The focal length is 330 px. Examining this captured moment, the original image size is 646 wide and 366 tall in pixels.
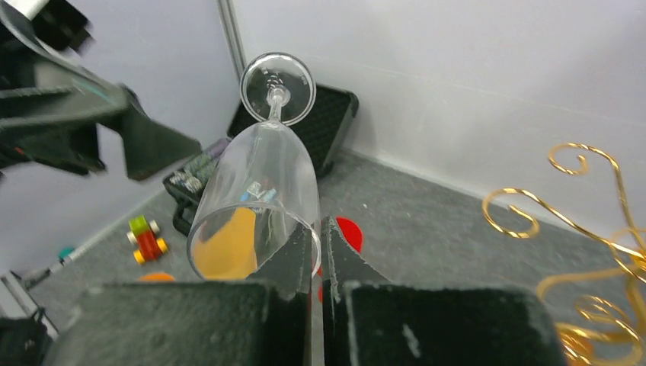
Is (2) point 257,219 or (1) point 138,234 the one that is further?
(1) point 138,234

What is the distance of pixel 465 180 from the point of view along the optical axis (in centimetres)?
76.7

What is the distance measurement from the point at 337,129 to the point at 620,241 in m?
0.60

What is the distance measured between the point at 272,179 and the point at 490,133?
0.66 metres

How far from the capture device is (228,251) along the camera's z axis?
0.15 metres

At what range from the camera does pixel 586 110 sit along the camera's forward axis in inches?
21.72

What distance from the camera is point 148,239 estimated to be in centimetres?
69.5

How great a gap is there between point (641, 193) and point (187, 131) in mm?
1022

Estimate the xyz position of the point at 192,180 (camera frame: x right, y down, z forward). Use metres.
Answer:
(-0.303, -0.009, 0.772)

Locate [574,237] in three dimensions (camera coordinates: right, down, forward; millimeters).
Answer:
(501, 106, 646)

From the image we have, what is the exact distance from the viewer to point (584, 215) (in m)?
0.65

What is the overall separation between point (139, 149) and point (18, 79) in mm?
104

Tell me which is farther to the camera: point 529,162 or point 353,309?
point 529,162

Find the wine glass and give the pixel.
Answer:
(262,184)

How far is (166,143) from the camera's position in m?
0.31

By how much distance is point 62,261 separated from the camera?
0.72 meters

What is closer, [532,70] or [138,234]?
[532,70]

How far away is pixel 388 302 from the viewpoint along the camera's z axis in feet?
0.11
